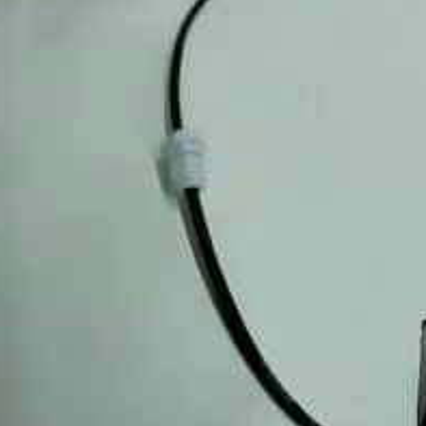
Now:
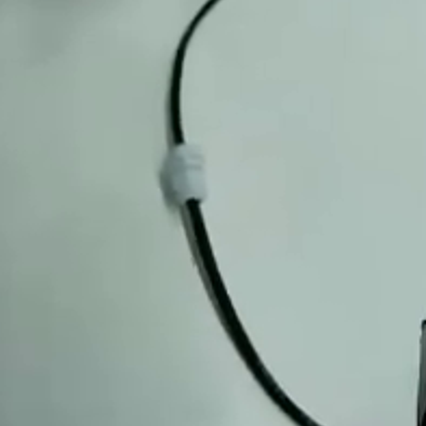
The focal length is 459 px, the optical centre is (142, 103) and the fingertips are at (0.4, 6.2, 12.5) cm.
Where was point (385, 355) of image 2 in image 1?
[393, 352]
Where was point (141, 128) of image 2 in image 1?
[140, 116]
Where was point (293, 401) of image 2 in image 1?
[296, 402]
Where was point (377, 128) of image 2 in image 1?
[388, 112]
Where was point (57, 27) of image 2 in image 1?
[62, 16]
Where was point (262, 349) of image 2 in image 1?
[263, 346]
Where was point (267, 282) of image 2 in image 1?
[269, 272]
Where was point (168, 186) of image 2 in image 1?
[166, 173]
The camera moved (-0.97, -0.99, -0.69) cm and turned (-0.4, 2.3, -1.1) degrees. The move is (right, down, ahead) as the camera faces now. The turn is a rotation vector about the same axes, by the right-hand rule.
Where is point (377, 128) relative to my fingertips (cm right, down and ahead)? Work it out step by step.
In image 1: (388, 112)
Lens distortion: large, but it mostly cancels out here
Without the rotation = (388, 112) rotated by (0.4, -2.3, 1.1) degrees = (365, 113)
Parallax in y = 113 - 128 = -15 px
Pixels from centre = 113 - 103 = 10 px
Depth = (focal length · move down - pixels from centre · move ahead) / parallax = (459 · (-0.99) - 10 · (-0.69)) / (-15) = (-454.41 - (-6.9)) / (-15) = -447.51 / (-15) = 29.8 cm
Right of the camera ≈ 16.8 cm
Down from the camera ≈ 1.8 cm
From the fingertips = (right, down, depth) - fingertips = (16.8, 1.8, 29.8) - (0.4, 6.2, 12.5) = (16.4, -4.4, 17.3) cm
If I closed now, would that point be between the fingertips? no
